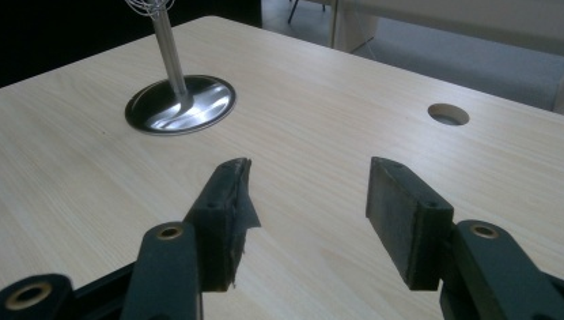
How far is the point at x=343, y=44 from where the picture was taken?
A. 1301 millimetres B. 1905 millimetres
B.
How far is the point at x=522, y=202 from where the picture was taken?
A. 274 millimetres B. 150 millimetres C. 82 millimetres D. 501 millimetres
A.
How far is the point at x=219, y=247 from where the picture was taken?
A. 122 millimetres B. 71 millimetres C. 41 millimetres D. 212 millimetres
B.
